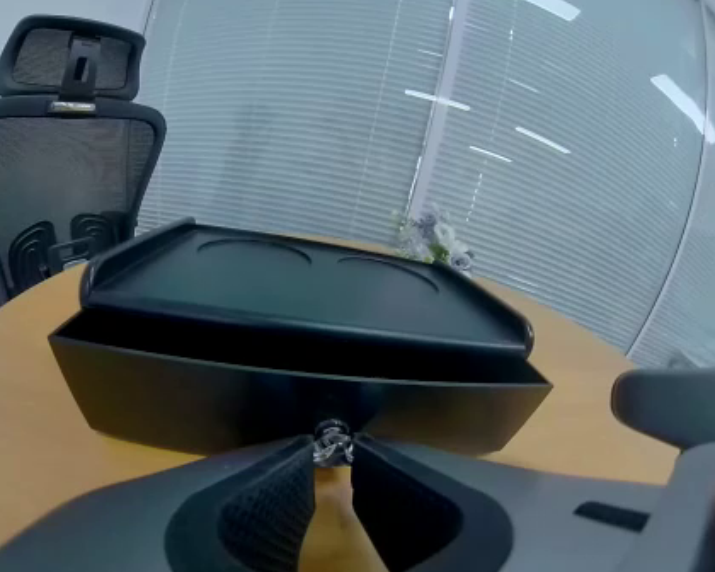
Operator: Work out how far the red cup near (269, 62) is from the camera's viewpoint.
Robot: can't see any red cup
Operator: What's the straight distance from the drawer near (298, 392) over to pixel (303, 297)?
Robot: 4.7 centimeters
